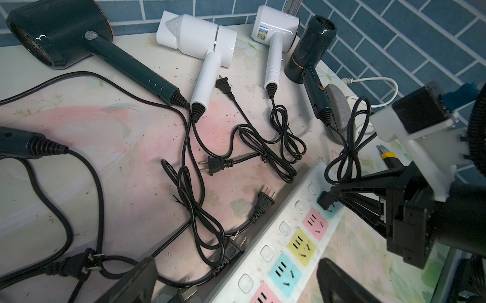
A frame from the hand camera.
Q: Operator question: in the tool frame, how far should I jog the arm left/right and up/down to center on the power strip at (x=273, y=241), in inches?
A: Shift 1.9 in right and 3.9 in down.
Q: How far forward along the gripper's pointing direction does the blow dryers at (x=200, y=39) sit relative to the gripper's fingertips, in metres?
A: That'd be 0.331 m.
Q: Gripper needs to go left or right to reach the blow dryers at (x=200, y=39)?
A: My answer: left.
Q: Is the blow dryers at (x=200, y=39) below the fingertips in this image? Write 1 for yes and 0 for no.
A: 0.
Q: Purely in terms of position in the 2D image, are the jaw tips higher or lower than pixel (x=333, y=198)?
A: In the 2D image, the jaw tips appear lower than pixel (x=333, y=198).
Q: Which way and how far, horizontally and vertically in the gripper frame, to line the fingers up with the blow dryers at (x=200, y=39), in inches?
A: It's 2.8 in left and 5.5 in up.
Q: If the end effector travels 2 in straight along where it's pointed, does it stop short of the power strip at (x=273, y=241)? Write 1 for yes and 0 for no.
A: 1
